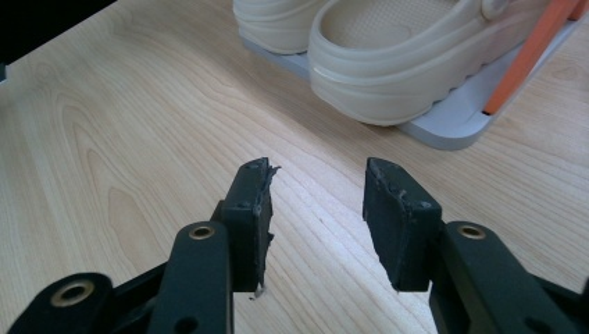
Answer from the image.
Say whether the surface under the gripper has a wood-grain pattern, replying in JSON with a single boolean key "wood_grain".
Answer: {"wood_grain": true}
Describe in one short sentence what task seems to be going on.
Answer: A gripper with open jaws seems to be getting ready to handle a pair of shoes.
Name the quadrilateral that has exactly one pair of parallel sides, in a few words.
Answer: A trapezoid (or trapezium)
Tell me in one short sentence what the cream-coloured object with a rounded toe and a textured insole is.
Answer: It is a clog-style shoe.
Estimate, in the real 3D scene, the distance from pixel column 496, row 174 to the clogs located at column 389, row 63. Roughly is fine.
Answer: 91 millimetres
